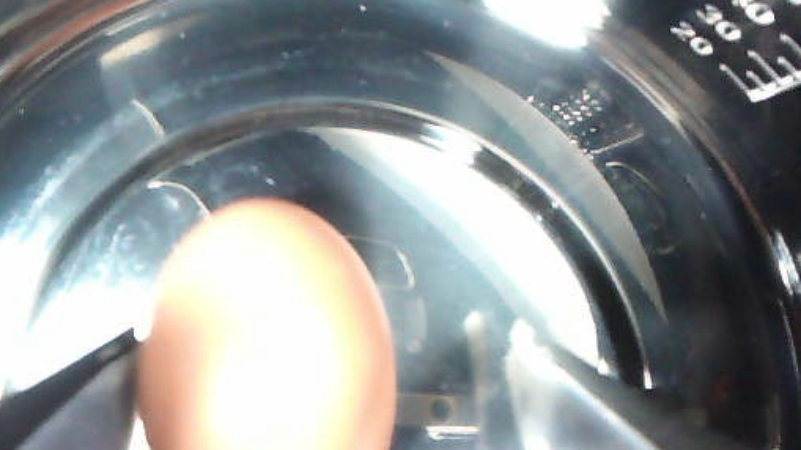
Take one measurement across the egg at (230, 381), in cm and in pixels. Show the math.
Physical size: about 3.9 cm
Edge pixels: (139, 381), (395, 381)
Apparent size = 395 - 139 = 256 px
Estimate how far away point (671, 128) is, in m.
0.14
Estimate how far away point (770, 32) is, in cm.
10.3
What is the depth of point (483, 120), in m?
0.16
